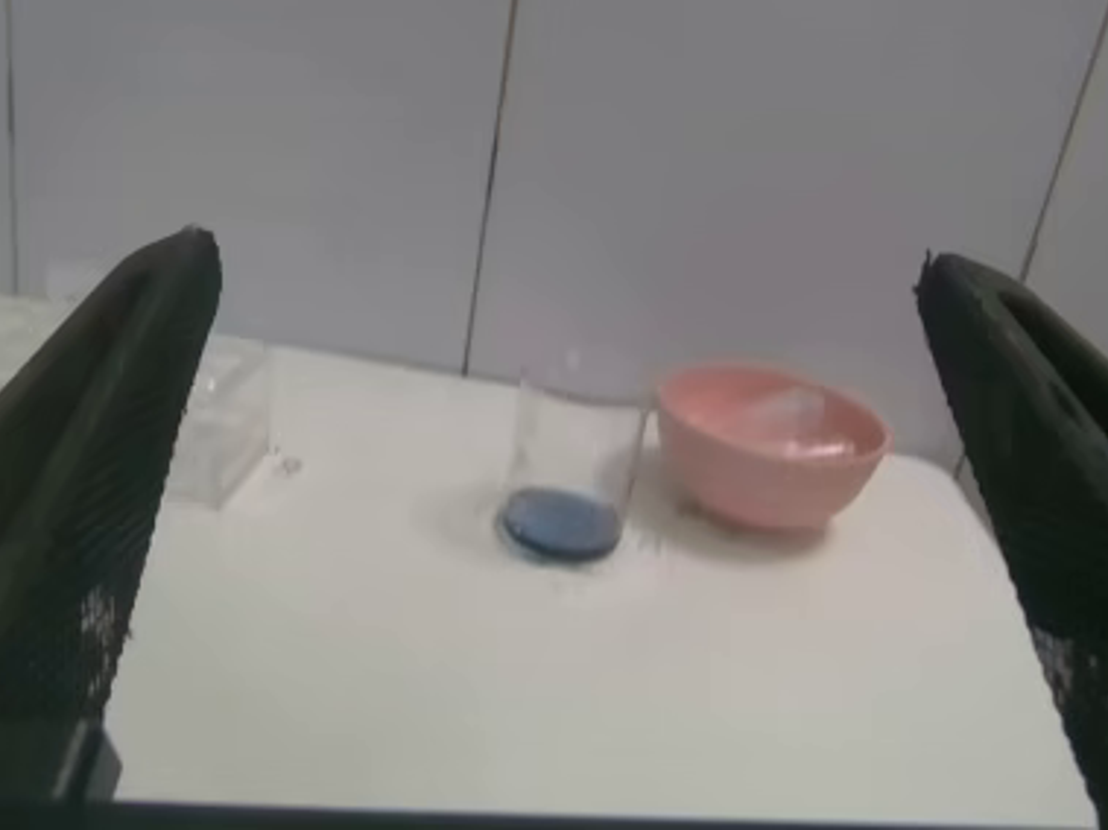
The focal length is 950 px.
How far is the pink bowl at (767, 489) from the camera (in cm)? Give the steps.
Physical size ≈ 12.7 cm
Edge pixels: (659, 414), (864, 482)
Size in pixels = sqrt((864 - 659)^2 + (482 - 414)^2) = 216 px
Distance = focal length * physical size / size in pixels = 950 * 12.7 / 216 = 55.9 cm
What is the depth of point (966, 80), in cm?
66.1
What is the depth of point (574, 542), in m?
0.550
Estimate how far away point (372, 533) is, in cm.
55.7
